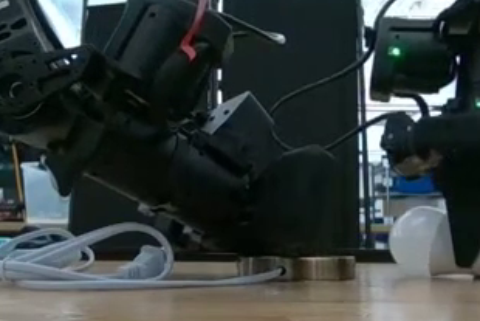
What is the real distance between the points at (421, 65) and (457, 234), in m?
0.151
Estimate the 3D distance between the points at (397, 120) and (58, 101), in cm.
29.1
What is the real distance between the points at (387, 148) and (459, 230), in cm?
9.9
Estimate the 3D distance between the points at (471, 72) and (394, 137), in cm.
8.3
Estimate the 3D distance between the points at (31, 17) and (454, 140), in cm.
30.8
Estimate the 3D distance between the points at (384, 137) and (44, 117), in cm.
29.1
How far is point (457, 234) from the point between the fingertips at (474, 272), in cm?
4.1
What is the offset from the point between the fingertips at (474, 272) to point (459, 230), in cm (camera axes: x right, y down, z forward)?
-2.1, -3.5, -1.6
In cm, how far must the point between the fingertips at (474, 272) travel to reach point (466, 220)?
5.0
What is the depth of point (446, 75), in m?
0.448
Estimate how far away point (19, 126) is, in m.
0.325
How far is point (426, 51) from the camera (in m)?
0.440
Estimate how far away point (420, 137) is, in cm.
37.4
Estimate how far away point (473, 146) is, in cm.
34.8
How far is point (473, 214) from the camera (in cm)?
38.5
